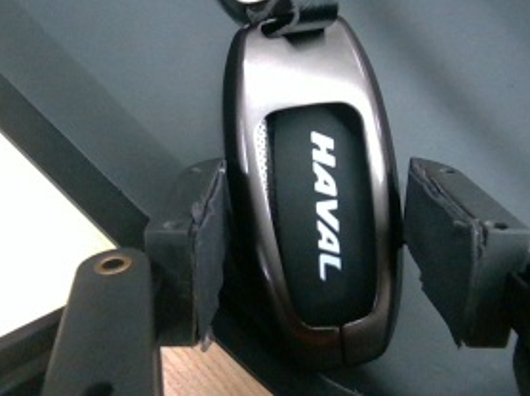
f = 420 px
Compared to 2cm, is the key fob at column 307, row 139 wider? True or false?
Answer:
true
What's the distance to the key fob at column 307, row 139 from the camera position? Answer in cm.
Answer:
8.7cm
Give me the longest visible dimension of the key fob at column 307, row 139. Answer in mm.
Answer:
71mm
